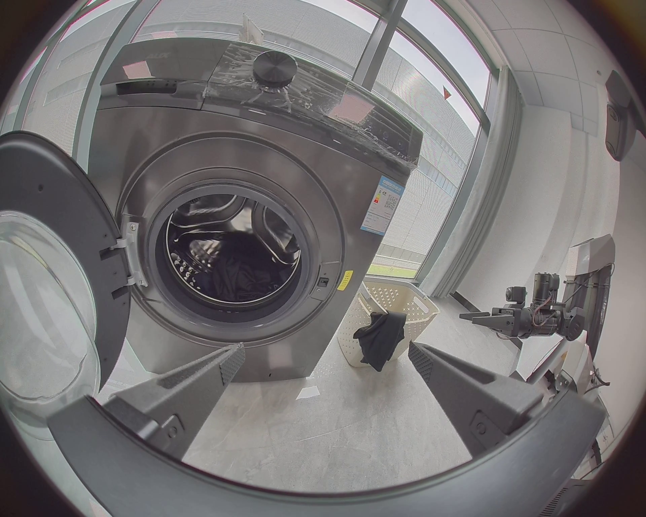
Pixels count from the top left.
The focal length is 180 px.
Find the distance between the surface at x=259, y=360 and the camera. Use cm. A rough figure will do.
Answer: About 44 centimetres
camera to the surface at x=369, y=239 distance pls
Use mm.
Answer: About 353 millimetres
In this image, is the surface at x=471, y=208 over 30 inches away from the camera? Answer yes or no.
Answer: Yes
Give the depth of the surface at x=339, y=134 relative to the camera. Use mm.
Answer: About 230 millimetres
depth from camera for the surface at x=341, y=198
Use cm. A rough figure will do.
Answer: About 29 centimetres
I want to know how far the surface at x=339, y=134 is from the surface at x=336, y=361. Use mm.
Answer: About 811 millimetres
